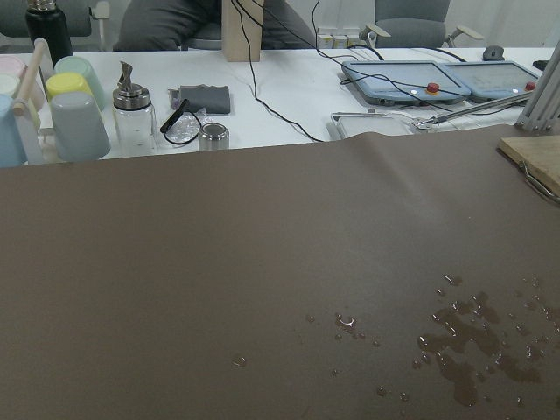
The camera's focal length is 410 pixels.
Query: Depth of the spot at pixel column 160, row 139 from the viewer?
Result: about 0.781 m
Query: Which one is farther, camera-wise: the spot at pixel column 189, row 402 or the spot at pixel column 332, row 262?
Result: the spot at pixel column 332, row 262
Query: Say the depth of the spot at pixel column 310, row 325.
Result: about 0.390 m
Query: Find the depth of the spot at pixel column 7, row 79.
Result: about 0.588 m
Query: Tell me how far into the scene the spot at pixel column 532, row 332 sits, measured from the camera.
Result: about 0.410 m
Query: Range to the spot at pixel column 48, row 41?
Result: about 0.755 m
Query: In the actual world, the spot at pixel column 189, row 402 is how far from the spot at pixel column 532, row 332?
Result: about 0.340 m
